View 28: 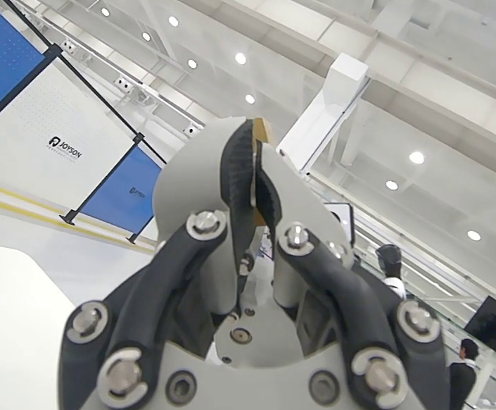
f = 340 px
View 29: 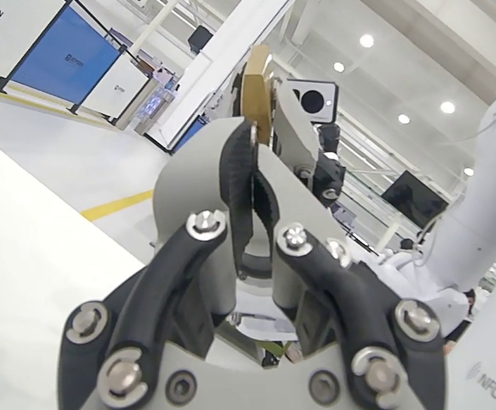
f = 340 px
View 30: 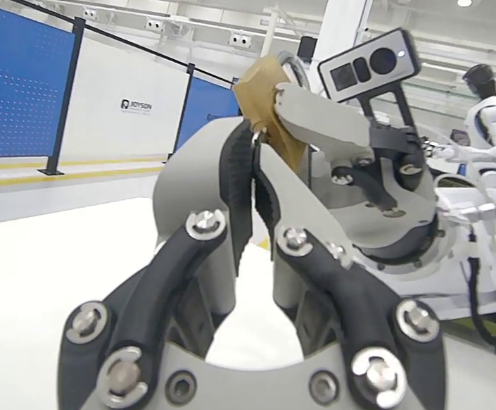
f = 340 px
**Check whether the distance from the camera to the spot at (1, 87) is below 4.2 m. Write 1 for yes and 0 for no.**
1

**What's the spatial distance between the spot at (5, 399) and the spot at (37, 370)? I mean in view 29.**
Approximately 0.04 m

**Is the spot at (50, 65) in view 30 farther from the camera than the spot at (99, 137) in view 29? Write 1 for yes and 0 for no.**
0

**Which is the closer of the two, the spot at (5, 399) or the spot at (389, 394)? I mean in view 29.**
The spot at (389, 394)

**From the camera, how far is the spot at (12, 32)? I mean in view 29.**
Approximately 2.67 m

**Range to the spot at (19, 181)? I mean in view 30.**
Approximately 2.16 m

